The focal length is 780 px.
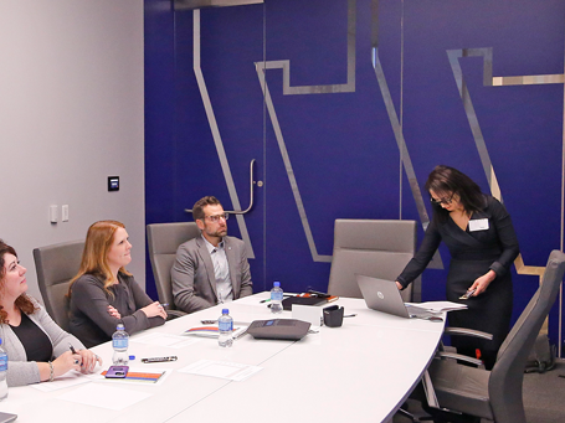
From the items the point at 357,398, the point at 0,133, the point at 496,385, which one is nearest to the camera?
the point at 357,398

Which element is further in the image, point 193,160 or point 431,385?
point 193,160

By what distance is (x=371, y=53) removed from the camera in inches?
238

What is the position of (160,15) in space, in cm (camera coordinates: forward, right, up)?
(643, -101, 163)

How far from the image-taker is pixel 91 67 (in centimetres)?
555

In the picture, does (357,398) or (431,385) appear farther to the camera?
(431,385)

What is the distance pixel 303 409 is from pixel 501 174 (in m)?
3.90

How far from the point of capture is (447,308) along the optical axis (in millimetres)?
3998

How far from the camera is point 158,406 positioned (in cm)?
229

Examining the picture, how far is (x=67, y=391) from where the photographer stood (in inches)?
94.7

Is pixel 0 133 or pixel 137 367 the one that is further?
pixel 0 133

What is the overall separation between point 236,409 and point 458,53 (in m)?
4.18

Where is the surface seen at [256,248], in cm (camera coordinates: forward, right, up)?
(653, -23, -31)

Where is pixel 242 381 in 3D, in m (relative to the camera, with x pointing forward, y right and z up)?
(2.62, -0.14, -0.57)

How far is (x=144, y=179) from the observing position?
6328mm

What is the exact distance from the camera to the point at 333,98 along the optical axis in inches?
244

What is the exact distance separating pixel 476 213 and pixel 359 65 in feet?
7.00

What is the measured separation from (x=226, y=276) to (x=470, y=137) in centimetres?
220

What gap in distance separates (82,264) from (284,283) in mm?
3093

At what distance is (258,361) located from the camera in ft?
9.50

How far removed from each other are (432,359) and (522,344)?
1.25 feet

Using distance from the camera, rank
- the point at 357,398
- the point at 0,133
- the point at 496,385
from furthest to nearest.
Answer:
the point at 0,133 > the point at 496,385 > the point at 357,398

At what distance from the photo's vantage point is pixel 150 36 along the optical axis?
249 inches
